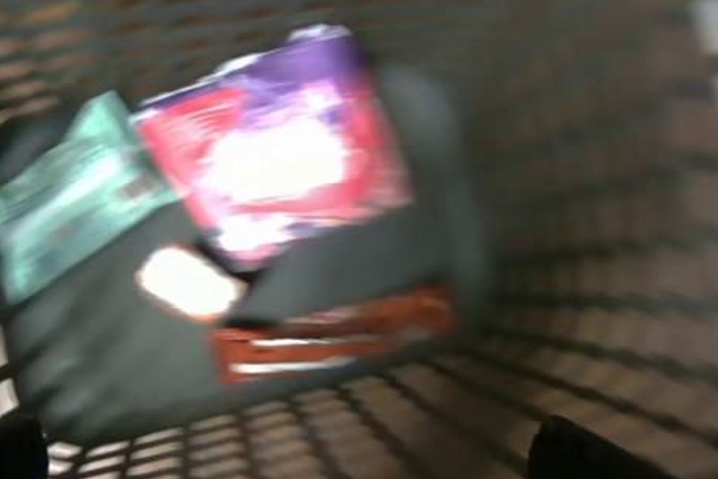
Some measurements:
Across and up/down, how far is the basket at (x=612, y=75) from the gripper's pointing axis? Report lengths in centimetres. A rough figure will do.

right by 17 cm, up by 5 cm

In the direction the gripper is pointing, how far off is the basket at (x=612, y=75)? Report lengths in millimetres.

201 mm

